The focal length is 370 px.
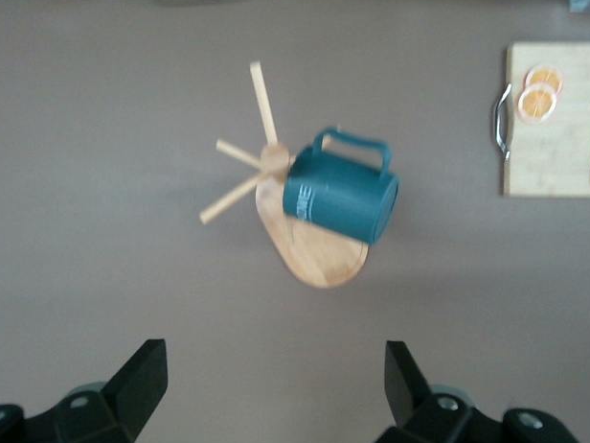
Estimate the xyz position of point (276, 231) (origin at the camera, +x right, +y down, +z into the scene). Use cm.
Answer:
(-3.0, 1.6, 59.5)

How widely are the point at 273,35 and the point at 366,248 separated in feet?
1.220

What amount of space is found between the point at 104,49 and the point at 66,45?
0.061m

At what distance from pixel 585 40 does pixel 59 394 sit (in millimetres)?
1034

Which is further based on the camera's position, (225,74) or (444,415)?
(225,74)

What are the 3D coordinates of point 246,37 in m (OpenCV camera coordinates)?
(-0.077, -0.293, 0.593)

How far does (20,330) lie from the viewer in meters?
0.611

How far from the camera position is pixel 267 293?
608 millimetres

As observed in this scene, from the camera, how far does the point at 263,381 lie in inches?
24.16

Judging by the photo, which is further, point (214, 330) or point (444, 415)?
point (214, 330)

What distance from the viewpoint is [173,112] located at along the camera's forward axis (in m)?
0.598

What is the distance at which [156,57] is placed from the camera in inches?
23.42

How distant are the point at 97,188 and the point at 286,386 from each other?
0.449m

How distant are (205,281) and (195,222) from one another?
97 millimetres

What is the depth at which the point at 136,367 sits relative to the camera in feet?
0.414

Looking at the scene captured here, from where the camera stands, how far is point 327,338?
61.0 centimetres

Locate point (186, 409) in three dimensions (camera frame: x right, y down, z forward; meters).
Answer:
(-0.181, 0.315, 0.617)

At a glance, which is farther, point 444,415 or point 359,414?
point 359,414

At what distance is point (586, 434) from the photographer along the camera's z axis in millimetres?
613

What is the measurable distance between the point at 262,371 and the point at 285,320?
0.094m

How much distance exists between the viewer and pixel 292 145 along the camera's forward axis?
1.965 feet
